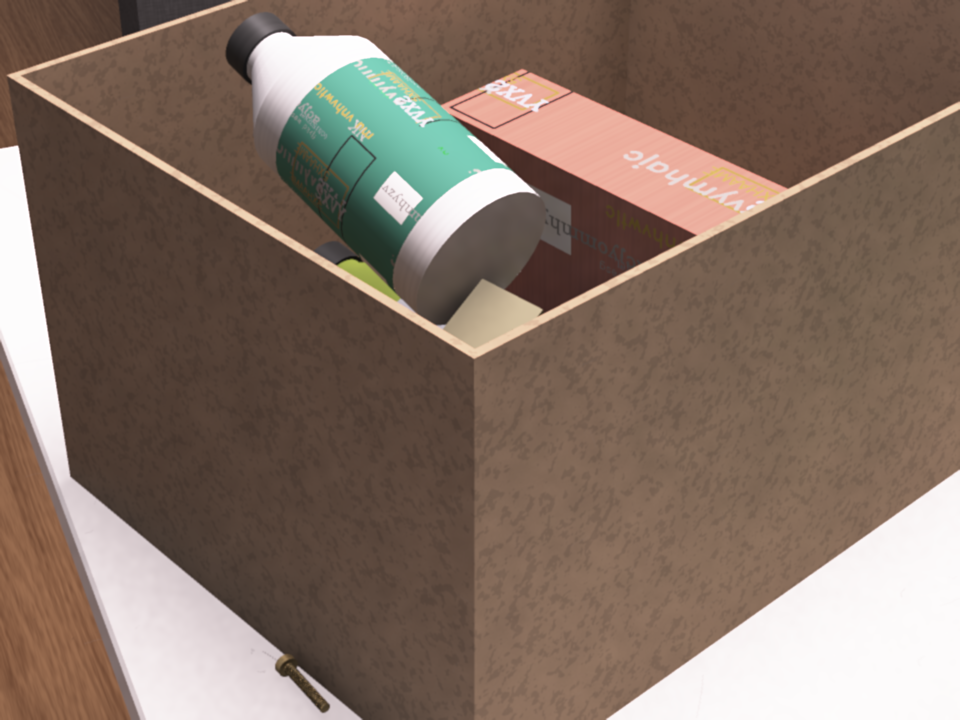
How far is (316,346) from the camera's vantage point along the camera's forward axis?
0.68 meters

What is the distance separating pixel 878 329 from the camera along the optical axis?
79.2cm

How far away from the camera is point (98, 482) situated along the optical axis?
0.89m

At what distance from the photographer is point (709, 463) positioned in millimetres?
740

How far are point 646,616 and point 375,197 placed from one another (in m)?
0.21

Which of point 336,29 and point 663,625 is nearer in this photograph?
point 663,625

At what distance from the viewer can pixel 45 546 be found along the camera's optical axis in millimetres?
2243

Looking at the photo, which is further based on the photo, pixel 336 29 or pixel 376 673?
pixel 336 29

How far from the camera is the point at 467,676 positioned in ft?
2.26

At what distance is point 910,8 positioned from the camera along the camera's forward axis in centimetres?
90.5

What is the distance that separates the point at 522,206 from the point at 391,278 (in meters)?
0.06

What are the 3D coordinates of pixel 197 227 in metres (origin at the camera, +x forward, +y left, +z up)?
(0.711, 0.111, 0.052)

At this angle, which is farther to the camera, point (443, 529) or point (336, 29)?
point (336, 29)

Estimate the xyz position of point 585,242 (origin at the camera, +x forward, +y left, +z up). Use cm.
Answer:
(85.7, -5.0, 5.6)

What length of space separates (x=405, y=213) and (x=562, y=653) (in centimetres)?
18.6

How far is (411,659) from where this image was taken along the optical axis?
2.351 feet

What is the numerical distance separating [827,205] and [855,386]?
0.11 metres
